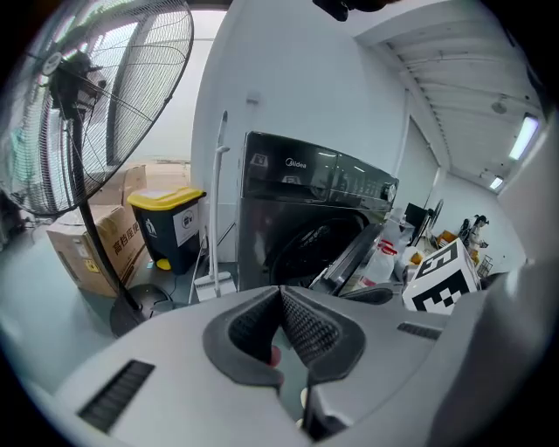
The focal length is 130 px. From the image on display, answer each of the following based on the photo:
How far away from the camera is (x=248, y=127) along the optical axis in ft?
2.735

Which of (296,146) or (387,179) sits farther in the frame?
(387,179)

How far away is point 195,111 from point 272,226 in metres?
0.976

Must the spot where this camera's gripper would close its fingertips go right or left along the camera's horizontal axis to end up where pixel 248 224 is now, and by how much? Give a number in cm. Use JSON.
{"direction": "left", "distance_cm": 8.1}

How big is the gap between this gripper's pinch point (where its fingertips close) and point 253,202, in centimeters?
21.3

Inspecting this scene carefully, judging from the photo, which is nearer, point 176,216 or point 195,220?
point 176,216

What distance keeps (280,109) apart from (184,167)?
96.9 centimetres

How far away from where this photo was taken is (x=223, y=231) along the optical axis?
3.128ft

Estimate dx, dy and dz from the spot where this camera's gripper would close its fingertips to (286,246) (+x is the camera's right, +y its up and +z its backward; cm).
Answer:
(1.4, -2.6, -27.2)

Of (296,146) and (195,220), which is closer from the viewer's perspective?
(296,146)

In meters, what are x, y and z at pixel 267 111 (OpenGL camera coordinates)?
(-0.080, 0.807, -0.817)

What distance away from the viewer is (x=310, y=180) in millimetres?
298

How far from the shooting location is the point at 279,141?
0.814 ft

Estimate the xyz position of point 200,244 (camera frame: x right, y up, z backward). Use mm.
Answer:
(-654, -206, -1005)

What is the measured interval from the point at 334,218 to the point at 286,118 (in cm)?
94.1

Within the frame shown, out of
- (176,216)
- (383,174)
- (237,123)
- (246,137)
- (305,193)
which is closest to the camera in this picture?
(246,137)

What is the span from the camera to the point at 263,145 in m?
0.245

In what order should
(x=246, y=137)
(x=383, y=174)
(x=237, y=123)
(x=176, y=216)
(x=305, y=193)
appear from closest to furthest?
(x=246, y=137) < (x=305, y=193) < (x=383, y=174) < (x=176, y=216) < (x=237, y=123)

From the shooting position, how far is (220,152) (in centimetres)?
39.3

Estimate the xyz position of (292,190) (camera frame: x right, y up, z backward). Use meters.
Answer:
(0.031, 0.067, -0.298)

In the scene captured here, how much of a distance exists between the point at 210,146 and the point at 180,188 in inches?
14.42

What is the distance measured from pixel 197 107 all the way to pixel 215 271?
3.462 feet

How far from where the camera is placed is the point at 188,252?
85.3cm

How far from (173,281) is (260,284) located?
81.0 cm

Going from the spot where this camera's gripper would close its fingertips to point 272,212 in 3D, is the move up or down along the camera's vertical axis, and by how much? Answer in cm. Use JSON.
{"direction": "up", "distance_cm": 7.0}

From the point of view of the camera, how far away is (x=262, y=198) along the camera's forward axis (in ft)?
0.958

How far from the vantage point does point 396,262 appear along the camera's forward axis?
150.9 centimetres
